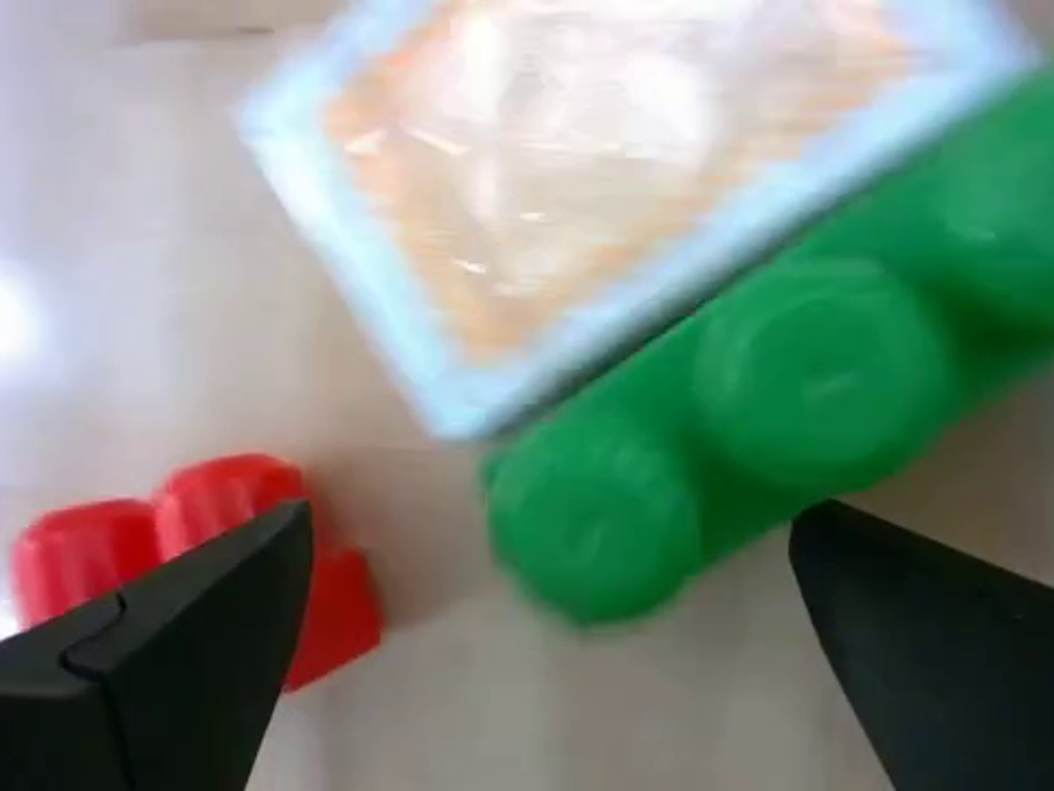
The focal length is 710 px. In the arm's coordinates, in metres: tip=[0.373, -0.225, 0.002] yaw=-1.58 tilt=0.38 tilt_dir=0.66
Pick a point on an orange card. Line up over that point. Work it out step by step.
Orange card: pixel (629, 163)
Where the gripper would land: (557, 526)
Offset right in the image ~ 0.011 m
Offset up in the image ~ 0.054 m
Image right, in the arm's axes = (cos(yaw), sin(yaw)) = (cos(-1.58), sin(-1.58)) = (-0.009, -1.000)
Image up, in the arm's axes = (-sin(yaw), cos(yaw)) = (1.000, -0.009)
Move = offset right * image right + offset up * image up = 0.011 * (-0.009, -1.000) + 0.054 * (1.000, -0.009) = (0.054, -0.011) m
New position = tip + move = (0.373, -0.225) + (0.054, -0.011) = (0.427, -0.236) m
Length of the move = sqrt(0.054**2 + (-0.011)**2) = 0.055 m
Lined up before moving (within 0.02 m)? 0.055 >= 0.02, so no
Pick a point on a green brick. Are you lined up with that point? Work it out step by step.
Green brick: pixel (815, 376)
Where the gripper would land: (557, 526)
Offset right in the image ~ 0.031 m
Offset up in the image ~ 0.023 m
Image right, in the arm's axes = (cos(yaw), sin(yaw)) = (cos(-1.58), sin(-1.58)) = (-0.009, -1.000)
Image up, in the arm's axes = (-sin(yaw), cos(yaw)) = (1.000, -0.009)
Move = offset right * image right + offset up * image up = 0.031 * (-0.009, -1.000) + 0.023 * (1.000, -0.009) = (0.023, -0.031) m
New position = tip + move = (0.373, -0.225) + (0.023, -0.031) = (0.396, -0.256) m
Length of the move = sqrt(0.023**2 + (-0.031)**2) = 0.039 m
Lined up (within 0.02 m)? 0.039 >= 0.02, so no
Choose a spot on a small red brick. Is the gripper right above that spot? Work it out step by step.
Small red brick: pixel (229, 495)
Where the gripper would land: (557, 526)
Offset right in the image ~ -0.054 m
Offset up in the image ~ 0.004 m
Image right, in the arm's axes = (cos(yaw), sin(yaw)) = (cos(-1.58), sin(-1.58)) = (-0.009, -1.000)
Image up, in the arm's axes = (-sin(yaw), cos(yaw)) = (1.000, -0.009)
Move = offset right * image right + offset up * image up = -0.054 * (-0.009, -1.000) + 0.004 * (1.000, -0.009) = (0.004, 0.054) m
New position = tip + move = (0.373, -0.225) + (0.004, 0.054) = (0.377, -0.171) m
Length of the move = sqrt(0.004**2 + 0.054**2) = 0.054 m
Lined up (within 0.02 m)? 0.054 >= 0.02, so no
